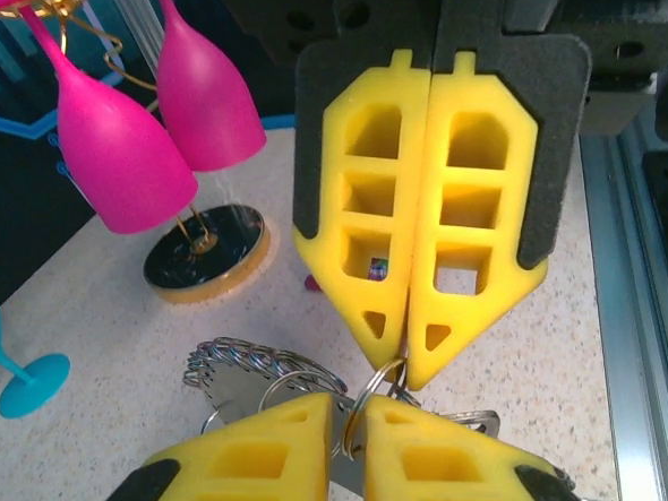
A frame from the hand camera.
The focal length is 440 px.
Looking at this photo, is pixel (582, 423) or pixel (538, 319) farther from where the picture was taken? pixel (538, 319)
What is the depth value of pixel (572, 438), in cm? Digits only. 28.2
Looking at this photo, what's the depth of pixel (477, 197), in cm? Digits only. 8.4
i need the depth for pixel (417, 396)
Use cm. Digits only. 33.4
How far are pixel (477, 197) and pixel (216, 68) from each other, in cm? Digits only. 33.3
